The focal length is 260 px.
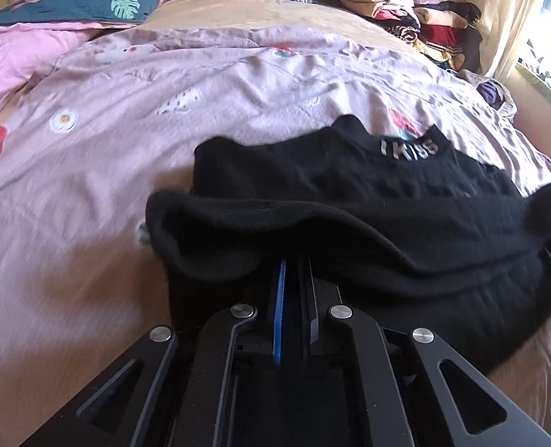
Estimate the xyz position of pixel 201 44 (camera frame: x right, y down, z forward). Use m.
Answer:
(-0.128, -0.289, 0.347)

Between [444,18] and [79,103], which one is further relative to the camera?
[444,18]

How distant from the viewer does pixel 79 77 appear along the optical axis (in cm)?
26.0

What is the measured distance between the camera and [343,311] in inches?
3.04

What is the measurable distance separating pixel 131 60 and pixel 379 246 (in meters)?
0.406

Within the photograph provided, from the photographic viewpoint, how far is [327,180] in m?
0.193

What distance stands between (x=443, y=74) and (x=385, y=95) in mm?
389

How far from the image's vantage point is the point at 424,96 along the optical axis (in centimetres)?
41.0

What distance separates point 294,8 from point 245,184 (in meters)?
1.232

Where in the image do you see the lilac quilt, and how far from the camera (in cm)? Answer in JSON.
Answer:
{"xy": [77, 191], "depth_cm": 16.4}

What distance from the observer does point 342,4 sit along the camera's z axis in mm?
1311

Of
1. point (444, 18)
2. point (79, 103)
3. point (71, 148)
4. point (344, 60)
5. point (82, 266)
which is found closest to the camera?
point (82, 266)

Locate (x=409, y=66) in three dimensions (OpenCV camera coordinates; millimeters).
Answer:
(322, -373, 490)

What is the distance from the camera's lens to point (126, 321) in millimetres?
123

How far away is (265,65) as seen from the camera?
33.6cm

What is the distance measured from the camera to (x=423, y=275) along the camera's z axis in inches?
5.28

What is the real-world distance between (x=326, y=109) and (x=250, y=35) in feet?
0.794

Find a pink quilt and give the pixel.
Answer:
[1, 63]

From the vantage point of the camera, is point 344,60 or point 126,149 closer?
point 126,149
